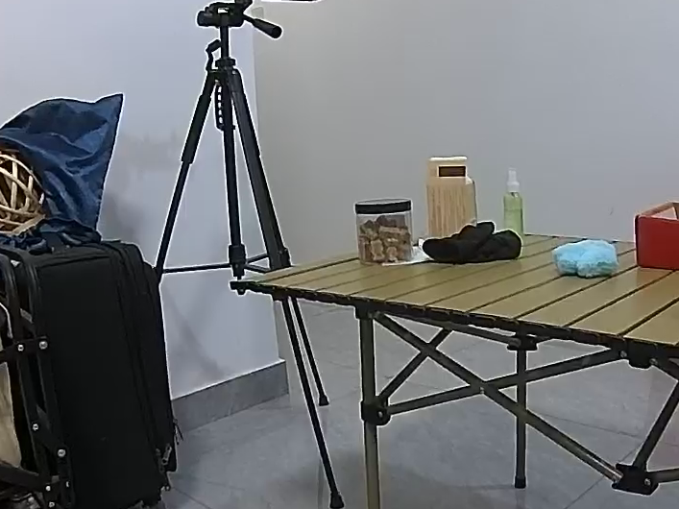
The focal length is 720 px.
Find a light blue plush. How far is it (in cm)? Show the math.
Pixel: (588, 255)
Endpoints: (554, 258), (616, 258)
Size in pixels = 616 − 554 = 62 px
Physical size ≈ 8.1 cm
Depth = focal length × physical size ÷ size in pixels = 720 × 8.1 ÷ 62 = 94.1 cm
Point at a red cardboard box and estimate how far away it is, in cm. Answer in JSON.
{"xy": [667, 233], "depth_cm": 92.7}
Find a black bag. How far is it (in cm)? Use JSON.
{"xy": [96, 373], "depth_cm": 115.4}
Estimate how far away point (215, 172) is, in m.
1.675
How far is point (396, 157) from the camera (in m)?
2.885
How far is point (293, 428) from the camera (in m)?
1.759
